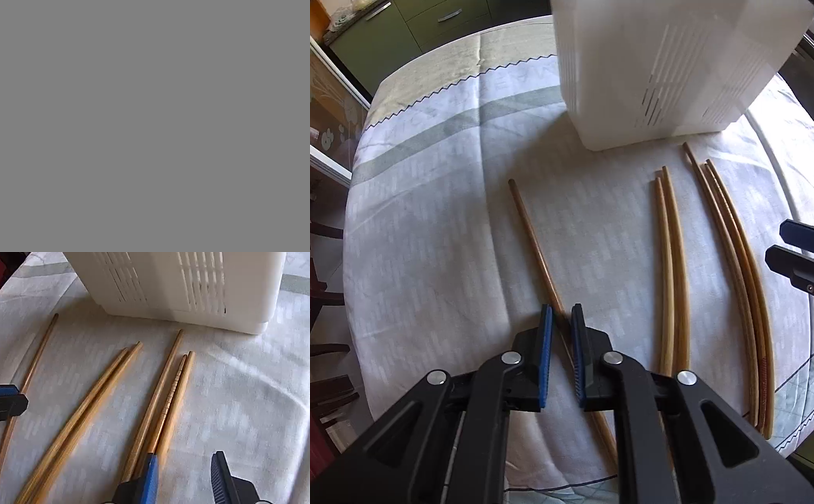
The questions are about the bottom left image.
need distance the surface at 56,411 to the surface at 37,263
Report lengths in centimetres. 23.5 centimetres.
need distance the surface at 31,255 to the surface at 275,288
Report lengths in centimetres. 34.1 centimetres.
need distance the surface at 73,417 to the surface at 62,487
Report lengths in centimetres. 4.9 centimetres.
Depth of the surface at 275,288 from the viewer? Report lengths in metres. 0.119 metres.
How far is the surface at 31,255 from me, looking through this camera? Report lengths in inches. 12.2 inches.
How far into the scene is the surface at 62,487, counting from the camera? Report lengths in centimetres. 15.1 centimetres.
